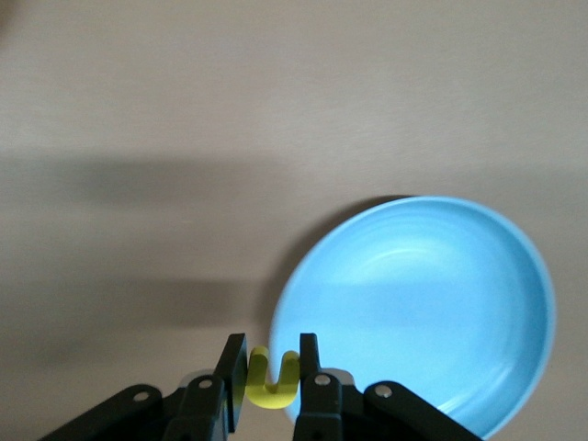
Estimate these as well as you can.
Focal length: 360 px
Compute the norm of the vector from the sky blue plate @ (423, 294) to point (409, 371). ~6.1cm
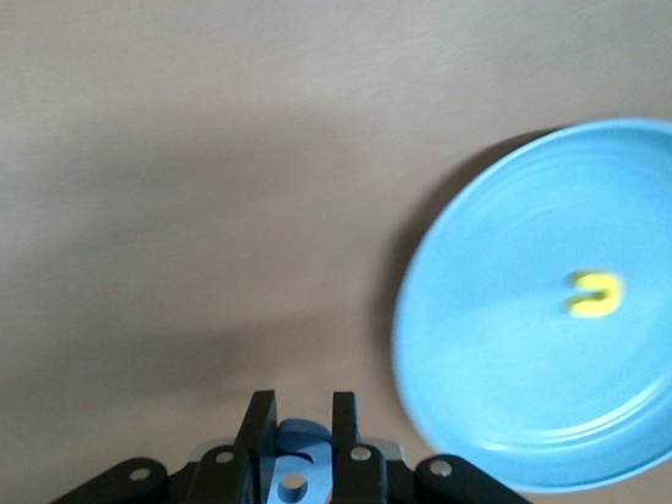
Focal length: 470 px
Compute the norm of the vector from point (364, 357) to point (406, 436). ~5.7cm
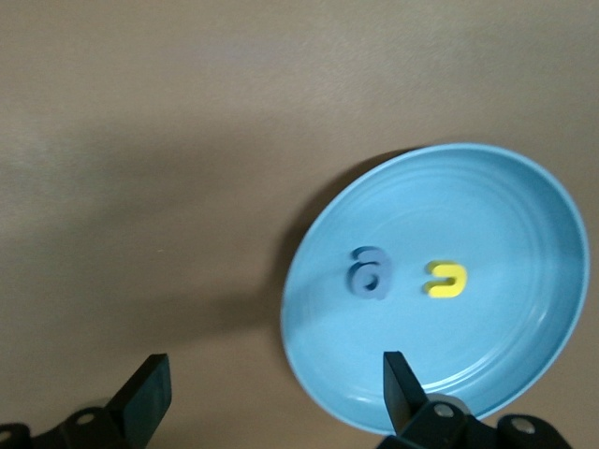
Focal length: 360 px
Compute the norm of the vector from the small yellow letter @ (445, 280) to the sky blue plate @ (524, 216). ~6.4cm
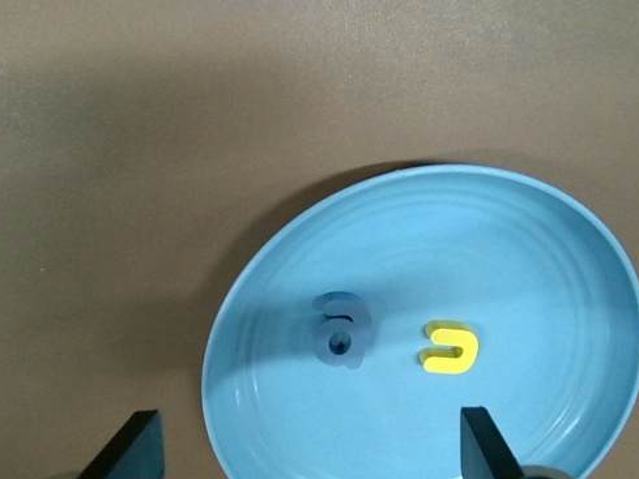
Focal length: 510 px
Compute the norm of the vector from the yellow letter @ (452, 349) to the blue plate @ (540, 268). ~5.5cm
